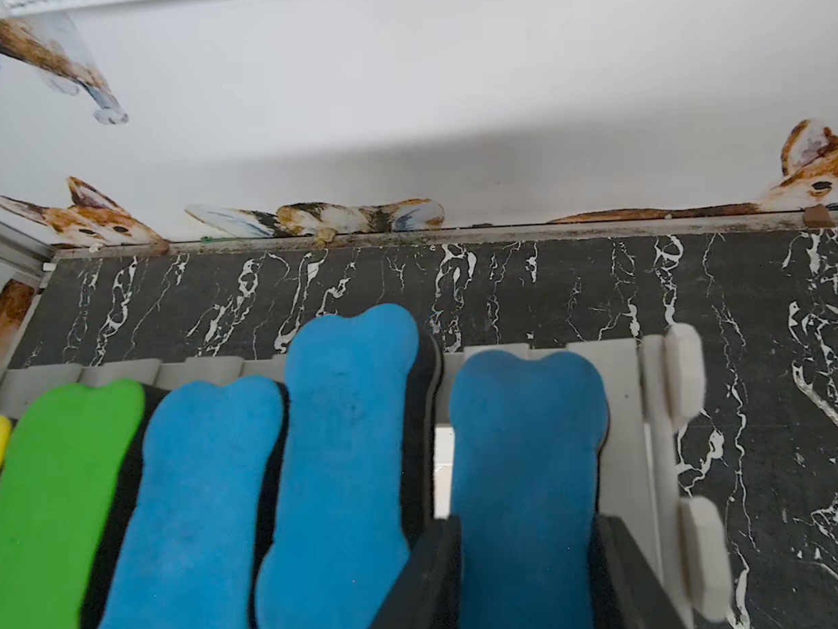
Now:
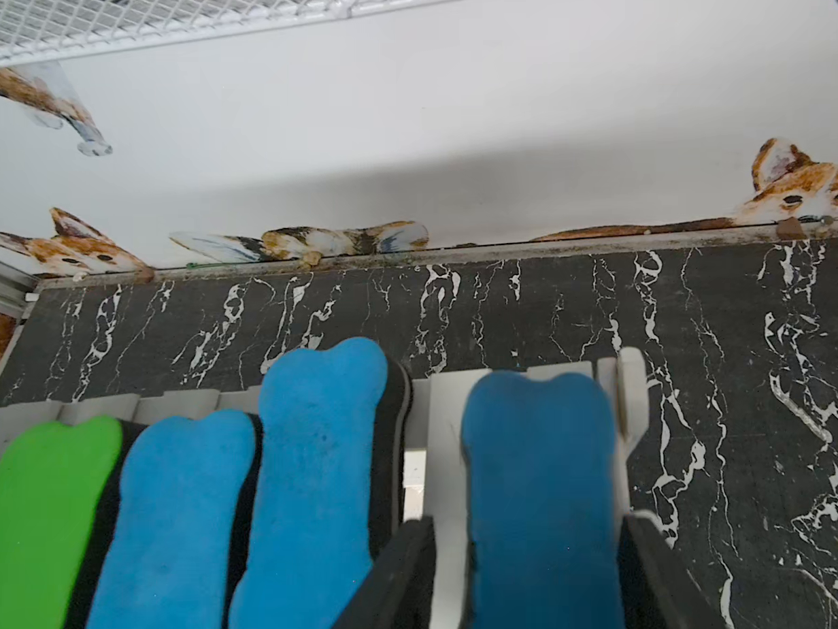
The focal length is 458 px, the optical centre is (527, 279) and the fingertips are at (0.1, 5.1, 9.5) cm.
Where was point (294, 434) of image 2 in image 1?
[322, 403]
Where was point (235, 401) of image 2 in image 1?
[260, 368]
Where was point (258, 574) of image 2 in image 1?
[285, 548]
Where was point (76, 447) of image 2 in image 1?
[98, 410]
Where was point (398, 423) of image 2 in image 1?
[429, 394]
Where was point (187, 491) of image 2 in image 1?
[212, 458]
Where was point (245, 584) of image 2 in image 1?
[272, 558]
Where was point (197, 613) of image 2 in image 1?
[223, 586]
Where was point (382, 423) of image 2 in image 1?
[414, 393]
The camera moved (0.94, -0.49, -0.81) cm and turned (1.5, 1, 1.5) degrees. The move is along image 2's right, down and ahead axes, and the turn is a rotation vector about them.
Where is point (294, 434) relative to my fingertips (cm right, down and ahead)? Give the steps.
Match in image 1: (322, 403)
Lens distortion: small
Without the rotation = (322, 403) rotated by (-1.5, -1, -1.5) degrees = (314, 423)
Disparity in x = 314 - 294 = 20 px
Pixels from centre = 314 - 527 = -213 px
Depth = (focal length * move right - pixels from centre * move ahead) / disparity = (458 * 0.94 - (-213) * (-0.81)) / 20 = (430.52 - 172.53) / 20 = 257.99 / 20 = 12.9 cm
Right of the camera: about -6.6 cm
Down from the camera: about 4.1 cm
From the fingertips = (right, down, depth) - fingertips = (-6.6, 4.1, 12.9) - (0.1, 5.1, 9.5) = (-6.7, -1.0, 3.4) cm
Between the fingers? no
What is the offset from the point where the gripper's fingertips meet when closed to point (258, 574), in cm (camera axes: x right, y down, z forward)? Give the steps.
Match in image 1: (285, 548)
Lens distortion: small
Without the rotation = (285, 548) rotated by (-1.5, -1, -1.5) degrees = (278, 574)
Disparity in x = 278 - 258 = 20 px
Pixels from centre = 278 - 527 = -249 px
Depth = (focal length * move right - pixels from centre * move ahead) / disparity = (458 * 0.94 - (-249) * (-0.81)) / 20 = (430.52 - 201.69) / 20 = 228.83 / 20 = 11.4 cm
Right of the camera: about -6.7 cm
Down from the camera: about 6.9 cm
From the fingertips = (right, down, depth) - fingertips = (-6.7, 6.9, 11.4) - (0.1, 5.1, 9.5) = (-6.8, 1.8, 1.9) cm
Between the fingers? no
